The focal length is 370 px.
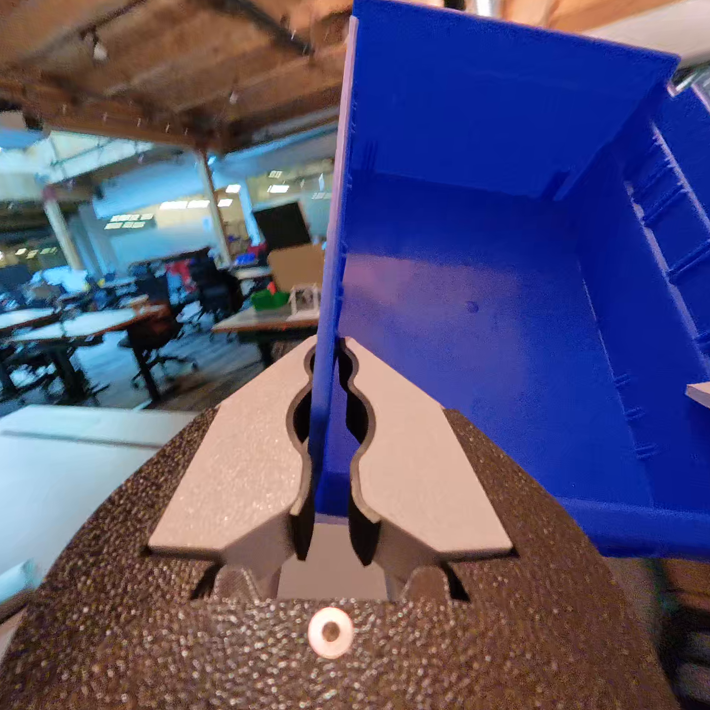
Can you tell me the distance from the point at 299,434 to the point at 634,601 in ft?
1.054

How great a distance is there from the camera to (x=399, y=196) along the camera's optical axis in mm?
309

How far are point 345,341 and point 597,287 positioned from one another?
23.5 centimetres

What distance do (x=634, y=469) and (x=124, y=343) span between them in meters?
4.131

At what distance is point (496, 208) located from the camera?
321mm

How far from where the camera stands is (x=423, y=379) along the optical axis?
0.224m

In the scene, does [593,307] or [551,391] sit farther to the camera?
[593,307]

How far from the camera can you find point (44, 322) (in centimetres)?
337.9

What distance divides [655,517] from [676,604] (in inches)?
5.71

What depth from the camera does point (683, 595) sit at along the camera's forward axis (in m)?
0.234

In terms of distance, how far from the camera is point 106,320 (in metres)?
3.048

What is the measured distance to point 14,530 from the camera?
2.204 feet

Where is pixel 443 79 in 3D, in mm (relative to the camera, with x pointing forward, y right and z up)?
(274, 59, 188)

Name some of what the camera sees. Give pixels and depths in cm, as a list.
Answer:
- pale tabletop [11,477]: 86.5 cm
- brown wooden ceiling [121,23]: 381.1 cm

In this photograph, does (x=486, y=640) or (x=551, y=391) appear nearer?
(x=486, y=640)

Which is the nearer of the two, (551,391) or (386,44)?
(551,391)

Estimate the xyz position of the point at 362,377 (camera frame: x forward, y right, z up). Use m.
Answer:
(0.110, 0.002, -0.007)

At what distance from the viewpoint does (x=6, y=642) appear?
0.450m
